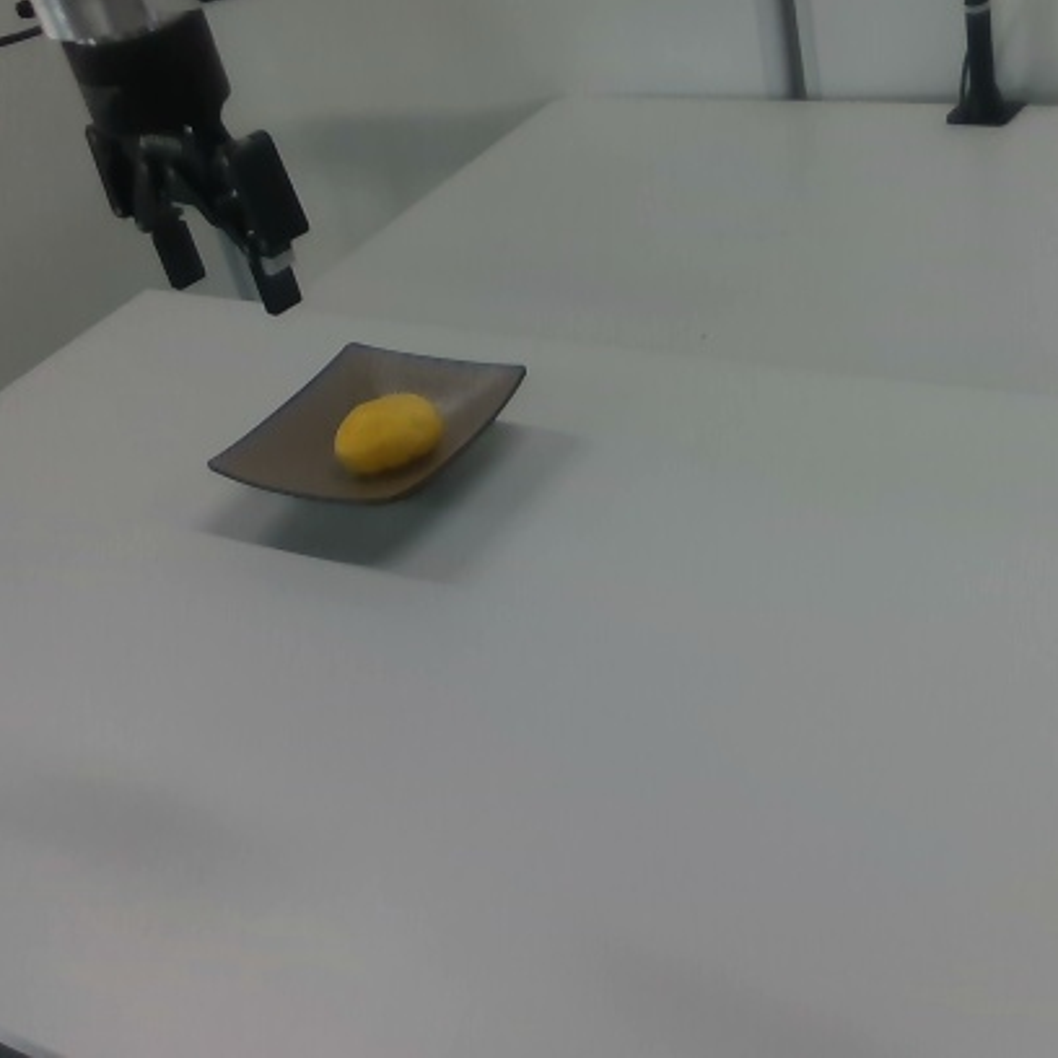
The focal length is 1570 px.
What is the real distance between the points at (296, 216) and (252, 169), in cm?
3.6
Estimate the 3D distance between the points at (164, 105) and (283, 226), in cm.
8.7
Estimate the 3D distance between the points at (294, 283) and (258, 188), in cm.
6.8
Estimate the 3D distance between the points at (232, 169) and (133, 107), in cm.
5.9
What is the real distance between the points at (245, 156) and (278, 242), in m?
0.05
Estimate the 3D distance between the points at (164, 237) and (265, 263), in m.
0.10
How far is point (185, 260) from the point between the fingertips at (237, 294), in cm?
4.6
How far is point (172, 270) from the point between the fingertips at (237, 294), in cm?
4.7
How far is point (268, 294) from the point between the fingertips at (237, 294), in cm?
5.2
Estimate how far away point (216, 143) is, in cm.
84.8
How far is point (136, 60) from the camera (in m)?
0.81
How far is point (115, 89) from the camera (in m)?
0.82
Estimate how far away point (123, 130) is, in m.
0.83
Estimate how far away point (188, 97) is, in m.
0.83
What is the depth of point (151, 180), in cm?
87.6
